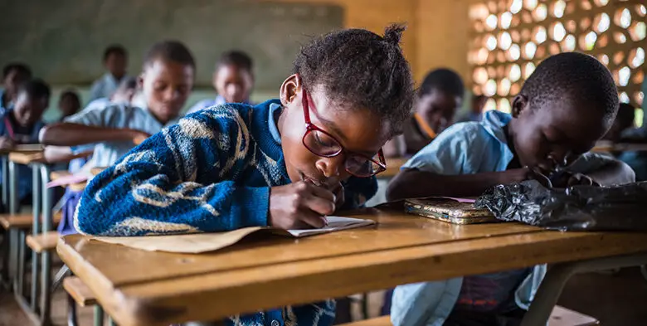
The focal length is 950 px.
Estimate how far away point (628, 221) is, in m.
1.365
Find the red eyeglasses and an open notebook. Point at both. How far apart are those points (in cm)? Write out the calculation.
Red eyeglasses: pixel (336, 148), depth ~ 136.5 cm
Open notebook: pixel (222, 236), depth ~ 125.0 cm
Offset in the image plane ~ 19.2 cm
Depth offset = 136.5 - 125.0 = 11.5 cm
Straight-line distance = sqrt(offset in the image plane**2 + depth offset**2) = sqrt(19.2**2 + 11.5**2) = 22.4 cm
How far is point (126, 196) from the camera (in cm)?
128.2
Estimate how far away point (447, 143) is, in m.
1.810
